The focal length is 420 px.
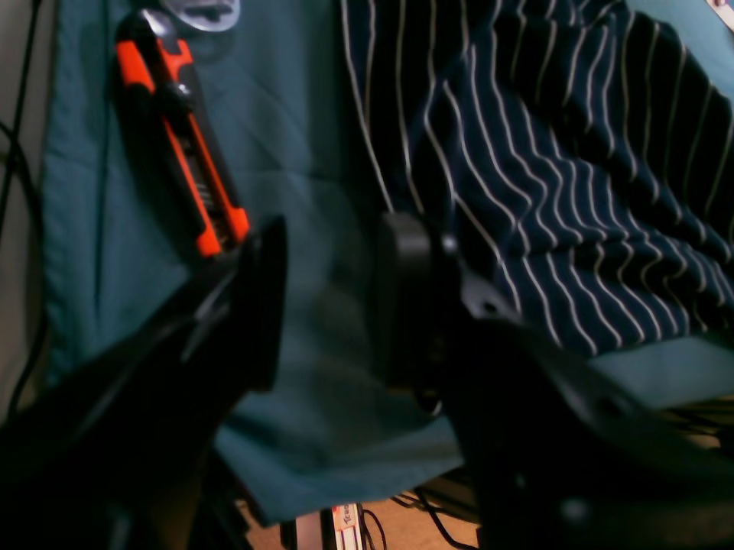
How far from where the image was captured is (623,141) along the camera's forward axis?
40.2 cm

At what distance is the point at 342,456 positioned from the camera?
0.782 ft

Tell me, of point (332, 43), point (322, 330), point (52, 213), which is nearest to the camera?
point (52, 213)

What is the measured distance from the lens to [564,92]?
0.378m

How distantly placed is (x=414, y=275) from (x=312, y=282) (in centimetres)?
16.4

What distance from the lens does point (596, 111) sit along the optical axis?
392 millimetres

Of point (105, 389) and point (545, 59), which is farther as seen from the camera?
point (545, 59)

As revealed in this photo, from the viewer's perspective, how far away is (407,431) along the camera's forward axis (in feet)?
0.847

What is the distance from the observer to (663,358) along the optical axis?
1.227ft

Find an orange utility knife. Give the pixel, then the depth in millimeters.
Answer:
(177, 131), 226 millimeters

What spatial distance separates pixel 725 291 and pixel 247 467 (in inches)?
18.14

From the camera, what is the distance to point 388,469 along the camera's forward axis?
250 millimetres

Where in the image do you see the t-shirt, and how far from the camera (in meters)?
(611, 190), 0.395 meters

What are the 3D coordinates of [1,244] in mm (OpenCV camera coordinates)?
(-176, -15, 189)

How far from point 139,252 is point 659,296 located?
0.417 m

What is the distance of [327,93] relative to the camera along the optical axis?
0.960 ft

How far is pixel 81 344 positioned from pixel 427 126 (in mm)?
260

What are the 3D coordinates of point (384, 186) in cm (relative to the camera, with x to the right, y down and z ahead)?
(1.1, -5.9, 27.9)

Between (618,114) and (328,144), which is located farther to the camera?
(618,114)
